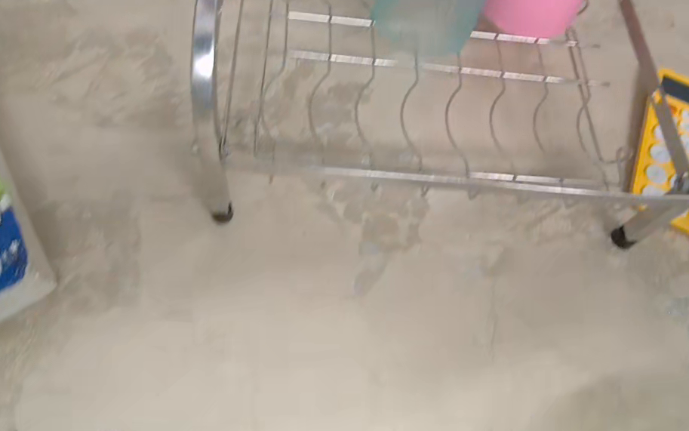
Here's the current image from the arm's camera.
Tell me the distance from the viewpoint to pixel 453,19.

The depth is 14.1 inches.

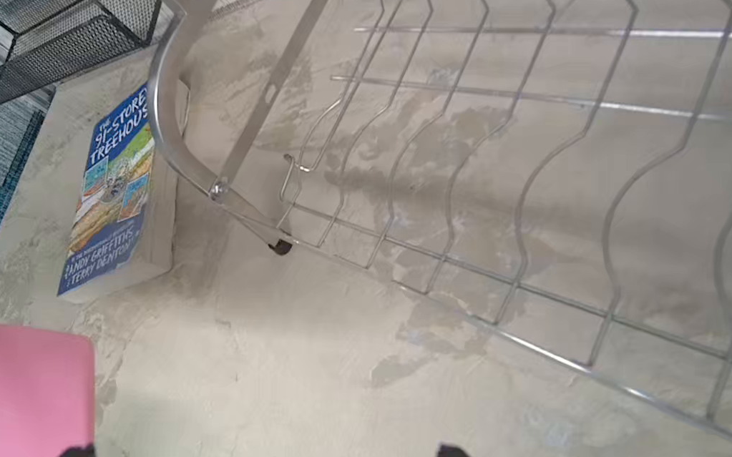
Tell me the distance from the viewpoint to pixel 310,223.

The depth is 13.6 inches.

